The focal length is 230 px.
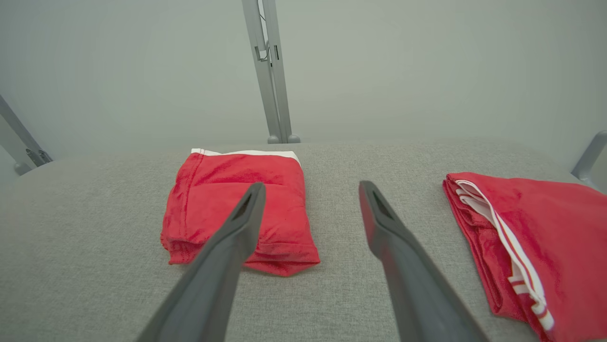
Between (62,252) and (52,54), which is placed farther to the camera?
(52,54)

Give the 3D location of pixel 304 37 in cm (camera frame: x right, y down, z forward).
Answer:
(0.7, -34.1, 60.0)

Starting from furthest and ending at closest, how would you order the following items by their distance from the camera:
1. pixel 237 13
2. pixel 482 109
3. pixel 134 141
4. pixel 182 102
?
pixel 134 141, pixel 182 102, pixel 482 109, pixel 237 13

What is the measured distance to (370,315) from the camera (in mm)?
195

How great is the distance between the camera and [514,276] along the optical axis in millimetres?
194

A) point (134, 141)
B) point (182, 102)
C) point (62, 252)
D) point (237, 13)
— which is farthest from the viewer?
point (134, 141)

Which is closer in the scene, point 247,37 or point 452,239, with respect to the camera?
point 452,239

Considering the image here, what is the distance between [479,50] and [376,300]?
2.200ft

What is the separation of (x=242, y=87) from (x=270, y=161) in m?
0.472

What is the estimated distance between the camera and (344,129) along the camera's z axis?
2.416 feet

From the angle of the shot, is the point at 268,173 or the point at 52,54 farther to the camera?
the point at 52,54

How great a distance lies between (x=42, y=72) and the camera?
72.7cm

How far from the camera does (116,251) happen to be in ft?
0.873

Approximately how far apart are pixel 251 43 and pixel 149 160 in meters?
0.397

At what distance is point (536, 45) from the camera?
0.546 meters

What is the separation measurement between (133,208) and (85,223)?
6.3cm

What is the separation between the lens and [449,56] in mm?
587

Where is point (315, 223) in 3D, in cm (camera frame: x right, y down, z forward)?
(1.5, 6.2, 27.5)

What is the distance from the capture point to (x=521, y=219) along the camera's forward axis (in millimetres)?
228

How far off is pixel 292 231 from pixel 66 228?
1.071ft

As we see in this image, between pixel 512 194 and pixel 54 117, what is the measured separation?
1.302 metres

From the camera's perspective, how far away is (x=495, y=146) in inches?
15.91

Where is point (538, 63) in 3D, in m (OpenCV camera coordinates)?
(0.608, -0.273, 0.568)
